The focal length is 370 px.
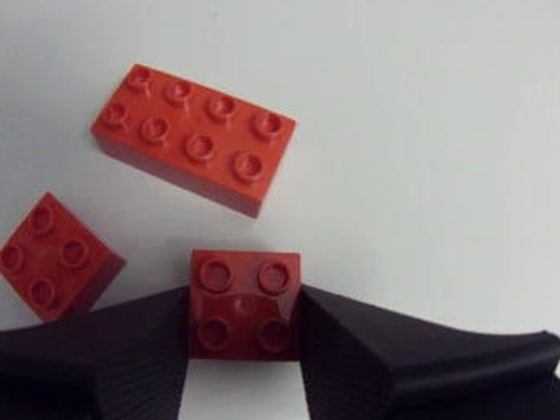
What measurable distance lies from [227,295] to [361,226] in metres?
0.057

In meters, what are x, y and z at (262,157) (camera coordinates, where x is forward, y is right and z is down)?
(0.111, -0.005, -0.016)

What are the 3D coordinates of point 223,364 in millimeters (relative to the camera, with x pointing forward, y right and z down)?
(111, -18, 51)

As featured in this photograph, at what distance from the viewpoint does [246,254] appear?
0.339 ft

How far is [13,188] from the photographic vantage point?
0.379 ft

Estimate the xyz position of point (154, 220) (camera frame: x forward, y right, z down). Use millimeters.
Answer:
(121, -43, 4)

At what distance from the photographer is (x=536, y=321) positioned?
0.131 metres

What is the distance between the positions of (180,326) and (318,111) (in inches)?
3.85

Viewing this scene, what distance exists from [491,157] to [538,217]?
39mm

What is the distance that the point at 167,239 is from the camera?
120 mm

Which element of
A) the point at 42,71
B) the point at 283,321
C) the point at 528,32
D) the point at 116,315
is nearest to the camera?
the point at 116,315

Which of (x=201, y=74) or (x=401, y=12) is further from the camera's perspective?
(x=401, y=12)

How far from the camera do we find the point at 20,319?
0.336 ft

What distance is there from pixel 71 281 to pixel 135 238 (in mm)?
30

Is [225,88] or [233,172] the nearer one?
[233,172]

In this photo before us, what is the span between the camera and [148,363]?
0.063 m

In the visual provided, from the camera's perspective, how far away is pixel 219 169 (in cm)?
11.1

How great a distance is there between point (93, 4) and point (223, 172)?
127mm

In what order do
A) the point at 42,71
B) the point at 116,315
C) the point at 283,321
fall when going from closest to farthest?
the point at 116,315
the point at 283,321
the point at 42,71

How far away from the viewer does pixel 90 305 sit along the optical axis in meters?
0.108

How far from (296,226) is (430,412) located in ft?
0.297

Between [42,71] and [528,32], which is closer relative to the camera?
[42,71]

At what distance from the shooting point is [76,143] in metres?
0.125
